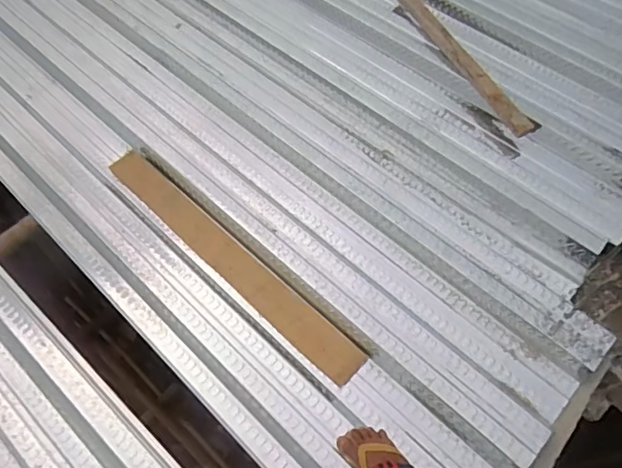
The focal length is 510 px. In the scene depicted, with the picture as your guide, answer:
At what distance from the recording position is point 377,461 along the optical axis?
119.1 cm

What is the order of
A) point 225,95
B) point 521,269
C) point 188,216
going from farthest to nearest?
1. point 225,95
2. point 188,216
3. point 521,269

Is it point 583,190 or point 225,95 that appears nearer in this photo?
point 583,190

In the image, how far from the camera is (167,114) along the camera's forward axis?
6.099ft

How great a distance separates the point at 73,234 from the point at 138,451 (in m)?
0.693

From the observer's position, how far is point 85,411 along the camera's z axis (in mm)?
1325

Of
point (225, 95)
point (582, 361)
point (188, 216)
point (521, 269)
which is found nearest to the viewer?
point (582, 361)

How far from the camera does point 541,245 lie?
5.060 ft

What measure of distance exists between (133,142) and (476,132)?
1.194 metres

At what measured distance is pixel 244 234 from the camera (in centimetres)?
156.9

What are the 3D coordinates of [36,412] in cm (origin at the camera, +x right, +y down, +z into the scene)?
(-69.1, 44.9, 128.3)

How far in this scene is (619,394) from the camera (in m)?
1.661

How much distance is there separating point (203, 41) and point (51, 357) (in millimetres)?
1334

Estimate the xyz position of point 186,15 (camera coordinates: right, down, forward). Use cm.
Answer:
(-52.9, -92.3, 215.6)

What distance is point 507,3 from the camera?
2143 millimetres

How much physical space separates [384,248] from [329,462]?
24.67 inches

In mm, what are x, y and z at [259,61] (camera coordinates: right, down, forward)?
(-202, -676, 2000)

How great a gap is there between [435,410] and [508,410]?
178mm

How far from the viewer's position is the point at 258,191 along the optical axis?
1651 mm

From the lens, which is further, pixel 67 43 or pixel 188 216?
pixel 67 43

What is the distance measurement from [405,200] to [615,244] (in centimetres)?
60.3

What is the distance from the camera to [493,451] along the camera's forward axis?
1236 millimetres

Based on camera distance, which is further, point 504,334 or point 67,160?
point 67,160
